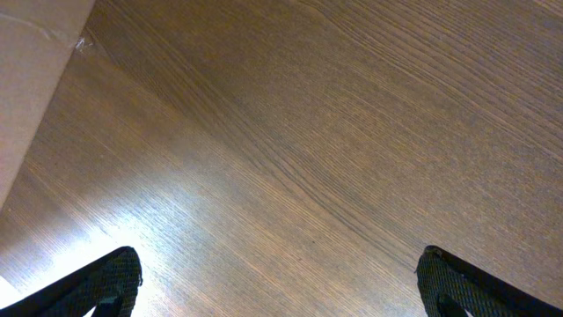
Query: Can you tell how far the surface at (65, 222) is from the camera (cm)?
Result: Looks like 40.4 centimetres.
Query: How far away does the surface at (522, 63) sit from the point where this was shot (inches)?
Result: About 10.2 inches.
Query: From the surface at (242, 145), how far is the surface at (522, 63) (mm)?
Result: Straight line: 287 millimetres.
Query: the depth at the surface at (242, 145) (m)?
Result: 0.331 metres.
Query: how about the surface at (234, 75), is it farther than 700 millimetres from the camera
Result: no
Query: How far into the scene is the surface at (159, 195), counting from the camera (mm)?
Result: Its depth is about 363 millimetres.
